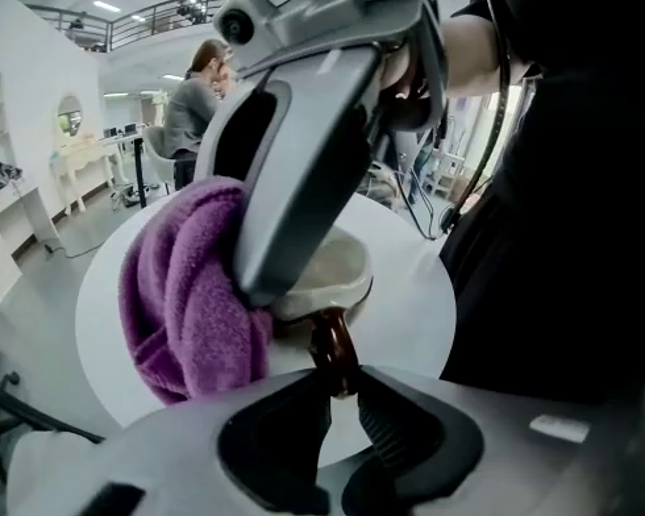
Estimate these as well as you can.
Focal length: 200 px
Operator: checking depth order, point [329, 319] or point [325, 140] nearer the camera?
Robot: Point [325, 140]
Operator: Let me know the depth of the purple cloth at [190, 295]. (in centimeters)
Robot: 7.8 centimeters
Operator: Need depth of point [244, 203] from the camera. (in centimeters)
Robot: 8.3 centimeters
Operator: For this image, is point [228, 180] less than 5 centimeters away from the camera?
Robot: No
Operator: is point [287, 225] closer than 10 centimeters to the camera
Robot: Yes
Operator: Judge whether point [274, 178] lies more than 4 centimeters away from the camera.
Robot: Yes
